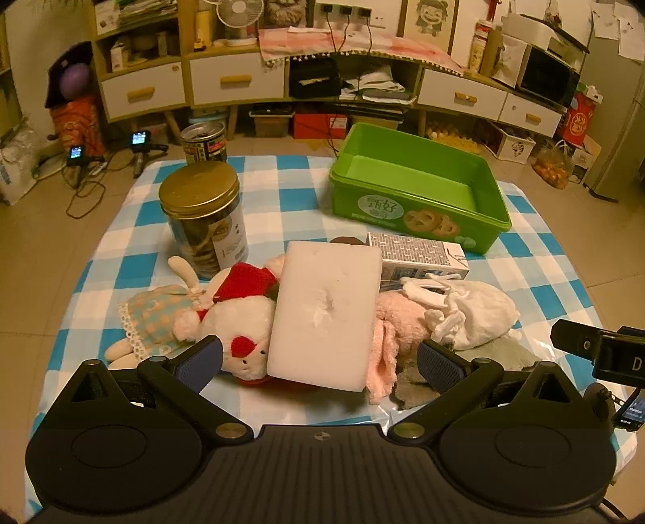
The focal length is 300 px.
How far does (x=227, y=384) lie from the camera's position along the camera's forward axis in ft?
0.839

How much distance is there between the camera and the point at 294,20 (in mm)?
983

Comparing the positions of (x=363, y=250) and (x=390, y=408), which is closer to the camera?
(x=363, y=250)

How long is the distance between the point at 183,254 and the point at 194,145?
123 millimetres

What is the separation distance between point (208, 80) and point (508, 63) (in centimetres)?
136.3

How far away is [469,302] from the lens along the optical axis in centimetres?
24.2

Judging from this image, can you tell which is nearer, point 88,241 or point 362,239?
point 362,239

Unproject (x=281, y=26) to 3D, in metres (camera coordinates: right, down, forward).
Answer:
(-0.178, -1.084, 0.997)

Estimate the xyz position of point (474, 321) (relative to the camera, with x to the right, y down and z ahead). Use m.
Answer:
(0.134, 0.043, 0.239)

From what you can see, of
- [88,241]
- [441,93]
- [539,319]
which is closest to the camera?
[539,319]

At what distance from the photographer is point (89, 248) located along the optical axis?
0.755 m

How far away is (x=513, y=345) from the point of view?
0.848 ft

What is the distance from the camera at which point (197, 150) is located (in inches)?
11.88

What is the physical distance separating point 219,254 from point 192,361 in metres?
0.212

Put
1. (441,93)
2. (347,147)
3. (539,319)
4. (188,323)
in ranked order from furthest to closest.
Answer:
(441,93), (347,147), (539,319), (188,323)

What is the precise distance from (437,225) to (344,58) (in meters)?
1.052

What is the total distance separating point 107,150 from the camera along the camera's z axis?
1.116 meters

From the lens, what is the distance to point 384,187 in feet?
1.168

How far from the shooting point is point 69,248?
0.749 metres

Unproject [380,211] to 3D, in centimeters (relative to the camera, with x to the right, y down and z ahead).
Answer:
(7.8, -8.1, 38.7)

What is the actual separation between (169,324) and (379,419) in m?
0.202

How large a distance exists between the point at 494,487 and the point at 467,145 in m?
1.620

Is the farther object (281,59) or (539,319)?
(281,59)
